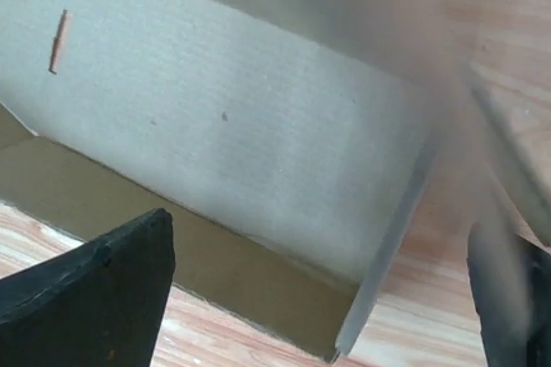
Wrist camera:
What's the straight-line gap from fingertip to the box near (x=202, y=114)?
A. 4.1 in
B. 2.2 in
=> A.
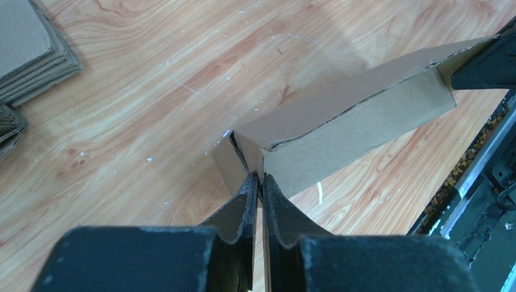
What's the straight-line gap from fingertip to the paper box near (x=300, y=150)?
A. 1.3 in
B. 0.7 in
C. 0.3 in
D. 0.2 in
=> A.
